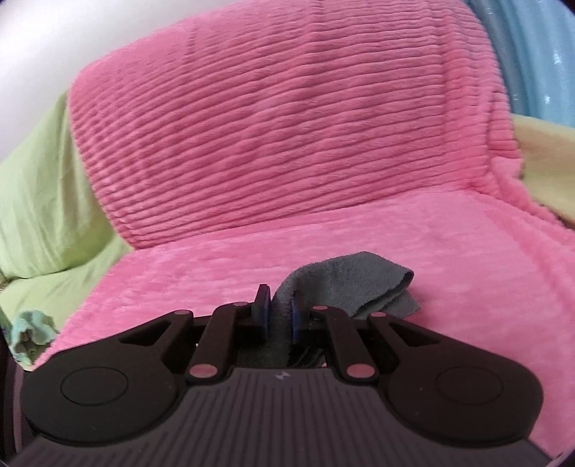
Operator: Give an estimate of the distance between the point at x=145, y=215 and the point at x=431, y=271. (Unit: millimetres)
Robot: That's roughly 502 millimetres.
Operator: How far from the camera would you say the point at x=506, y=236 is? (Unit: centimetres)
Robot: Roughly 27.5 centimetres from the viewpoint.
